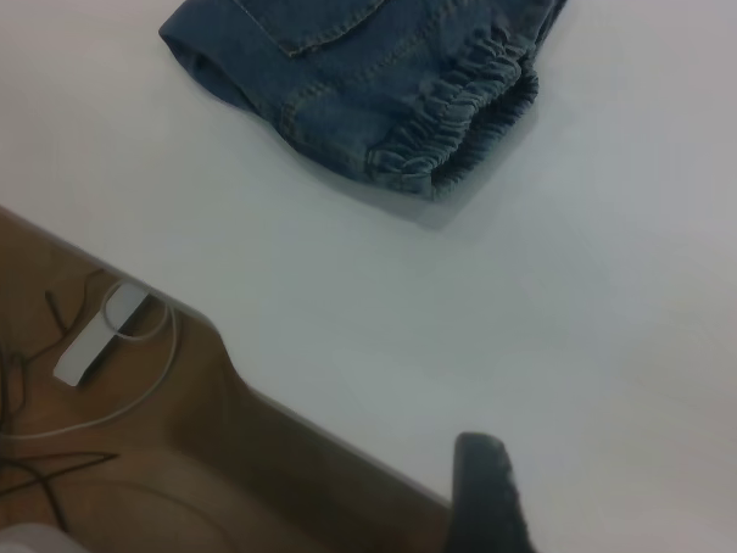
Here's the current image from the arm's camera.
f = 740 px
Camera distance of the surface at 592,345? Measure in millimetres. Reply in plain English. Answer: Looking through the camera, the surface at 592,345 is about 422mm away.
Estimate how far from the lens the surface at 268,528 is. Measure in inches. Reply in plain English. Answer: The surface at 268,528 is at a depth of 47.7in.
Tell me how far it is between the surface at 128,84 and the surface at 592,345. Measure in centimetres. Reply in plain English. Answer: Taking depth into account, the surface at 128,84 and the surface at 592,345 are 38.1cm apart.
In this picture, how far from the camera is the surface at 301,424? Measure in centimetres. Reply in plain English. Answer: From where the picture was taken, the surface at 301,424 is about 42.1cm away.
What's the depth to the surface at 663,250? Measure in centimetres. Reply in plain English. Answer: The depth of the surface at 663,250 is 44.5cm.
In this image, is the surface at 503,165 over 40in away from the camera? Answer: no
